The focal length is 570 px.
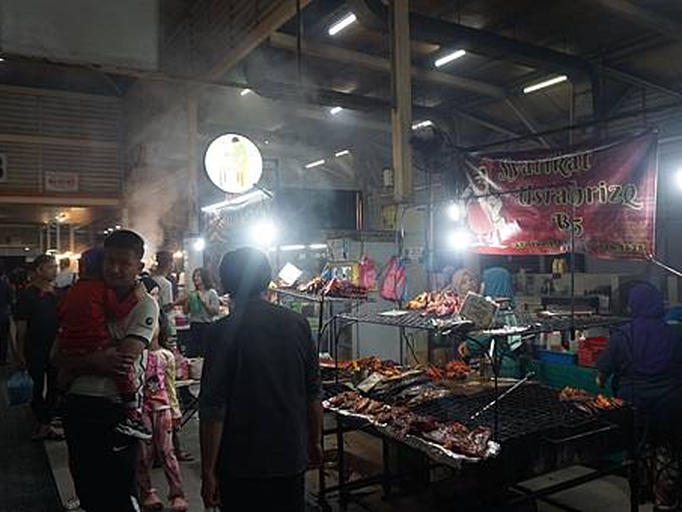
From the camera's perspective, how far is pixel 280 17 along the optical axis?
769cm

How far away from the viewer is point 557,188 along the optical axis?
5.03m

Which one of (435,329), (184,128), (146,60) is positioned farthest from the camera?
(184,128)

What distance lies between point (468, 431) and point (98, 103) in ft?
43.3

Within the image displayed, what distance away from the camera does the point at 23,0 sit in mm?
6636

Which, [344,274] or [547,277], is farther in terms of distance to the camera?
[547,277]

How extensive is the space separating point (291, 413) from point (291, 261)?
7289mm

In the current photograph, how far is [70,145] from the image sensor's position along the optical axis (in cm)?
1351

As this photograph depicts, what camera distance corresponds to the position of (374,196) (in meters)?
15.4

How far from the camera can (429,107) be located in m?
12.9

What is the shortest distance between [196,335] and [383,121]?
7541mm

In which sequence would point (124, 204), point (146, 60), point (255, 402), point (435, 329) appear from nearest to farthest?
point (255, 402) → point (435, 329) → point (146, 60) → point (124, 204)

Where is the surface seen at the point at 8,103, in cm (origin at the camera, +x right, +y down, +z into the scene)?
(-753, -346, 1296)

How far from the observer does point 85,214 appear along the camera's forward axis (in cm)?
1594

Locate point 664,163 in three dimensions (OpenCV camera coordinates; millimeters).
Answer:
(6875, -1965, 11912)

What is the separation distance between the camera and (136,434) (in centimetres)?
339

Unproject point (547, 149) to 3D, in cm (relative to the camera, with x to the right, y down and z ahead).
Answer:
(186, -96, 509)

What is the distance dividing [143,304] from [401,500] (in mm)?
3012

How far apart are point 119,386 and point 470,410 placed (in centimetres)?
237

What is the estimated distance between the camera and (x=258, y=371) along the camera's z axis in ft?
8.79

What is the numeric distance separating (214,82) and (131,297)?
586 centimetres

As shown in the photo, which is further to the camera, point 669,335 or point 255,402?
point 669,335

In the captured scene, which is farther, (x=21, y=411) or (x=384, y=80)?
(x=384, y=80)
